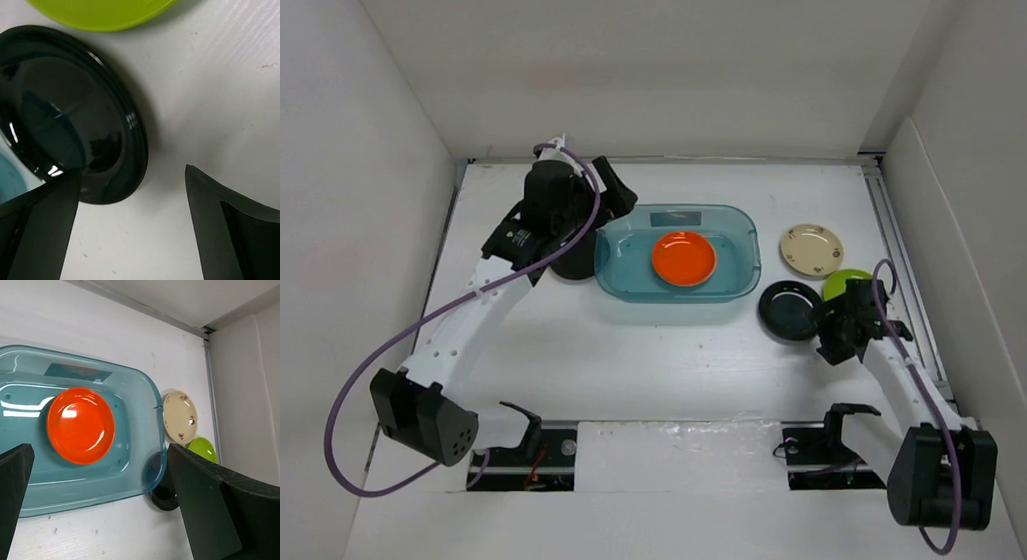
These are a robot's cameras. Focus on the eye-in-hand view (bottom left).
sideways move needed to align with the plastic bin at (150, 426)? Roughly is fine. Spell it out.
Right by ten centimetres.
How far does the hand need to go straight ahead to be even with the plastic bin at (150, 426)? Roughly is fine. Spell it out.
Twenty-three centimetres.
